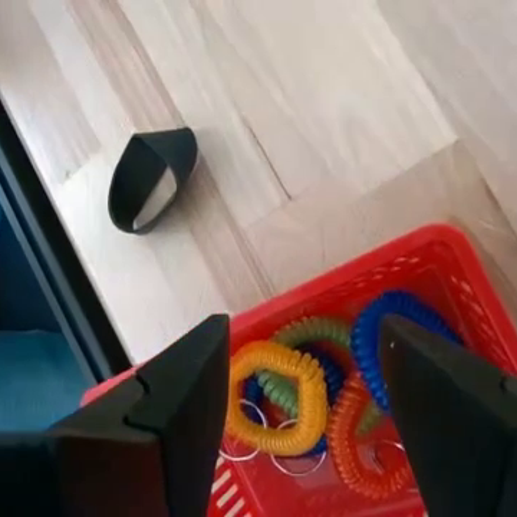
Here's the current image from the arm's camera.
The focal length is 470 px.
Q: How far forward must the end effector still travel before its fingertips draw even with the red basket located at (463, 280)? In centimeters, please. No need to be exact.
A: Something like 2 cm.
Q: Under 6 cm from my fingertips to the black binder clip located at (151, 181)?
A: No
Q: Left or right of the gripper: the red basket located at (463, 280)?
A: My answer: right.
